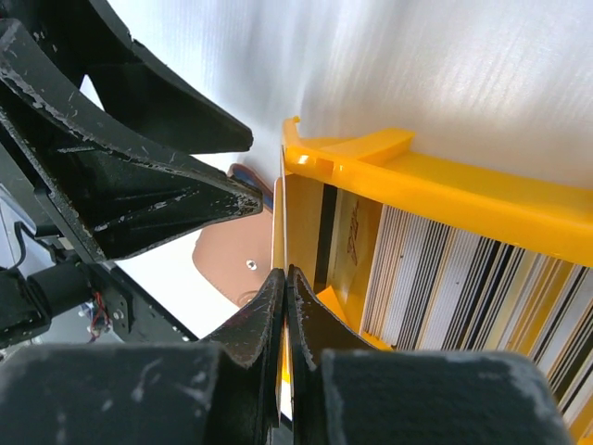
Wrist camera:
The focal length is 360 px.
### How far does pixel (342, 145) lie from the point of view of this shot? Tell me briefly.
Maybe 155 mm.

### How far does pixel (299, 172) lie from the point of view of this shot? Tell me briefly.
Maybe 138 mm.

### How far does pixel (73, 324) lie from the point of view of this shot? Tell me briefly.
Maybe 612 mm.

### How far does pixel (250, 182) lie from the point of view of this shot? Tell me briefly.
Maybe 249 mm.

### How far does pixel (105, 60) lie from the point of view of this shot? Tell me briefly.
Maybe 171 mm.

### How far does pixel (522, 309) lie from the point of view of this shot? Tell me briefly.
Maybe 143 mm.

